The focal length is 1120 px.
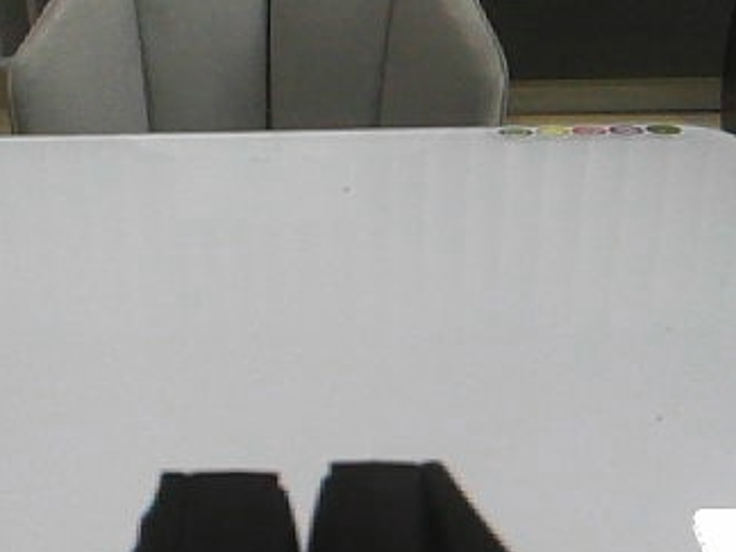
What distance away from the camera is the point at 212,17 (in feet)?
3.707

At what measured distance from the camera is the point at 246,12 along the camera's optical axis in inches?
44.86

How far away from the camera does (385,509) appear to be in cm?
11.7

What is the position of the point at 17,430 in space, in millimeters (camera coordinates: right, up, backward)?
(-154, -68, -484)

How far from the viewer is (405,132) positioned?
34.32 inches

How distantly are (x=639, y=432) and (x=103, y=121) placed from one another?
29.27 inches

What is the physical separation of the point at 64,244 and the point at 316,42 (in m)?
0.523

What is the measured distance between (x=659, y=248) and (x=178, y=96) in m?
0.609

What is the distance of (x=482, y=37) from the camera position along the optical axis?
1.029 m

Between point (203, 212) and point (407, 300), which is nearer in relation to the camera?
point (407, 300)

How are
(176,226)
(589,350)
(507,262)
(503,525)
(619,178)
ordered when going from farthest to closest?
(619,178) → (176,226) → (507,262) → (589,350) → (503,525)

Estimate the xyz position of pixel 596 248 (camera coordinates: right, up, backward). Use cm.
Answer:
(13.4, 1.6, -67.3)

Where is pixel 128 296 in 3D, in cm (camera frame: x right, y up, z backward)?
(-13.2, -1.1, -60.7)

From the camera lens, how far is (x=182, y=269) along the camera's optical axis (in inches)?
25.27

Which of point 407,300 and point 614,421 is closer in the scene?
point 614,421

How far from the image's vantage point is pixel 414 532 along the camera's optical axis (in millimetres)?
113

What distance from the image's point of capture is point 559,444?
0.483 meters

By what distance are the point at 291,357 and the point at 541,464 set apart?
0.451 feet

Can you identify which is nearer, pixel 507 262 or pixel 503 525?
pixel 503 525

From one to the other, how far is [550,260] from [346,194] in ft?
0.529

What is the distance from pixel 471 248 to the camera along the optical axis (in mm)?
669

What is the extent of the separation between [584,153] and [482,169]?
0.082 m

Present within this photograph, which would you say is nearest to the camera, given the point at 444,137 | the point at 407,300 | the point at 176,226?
the point at 407,300
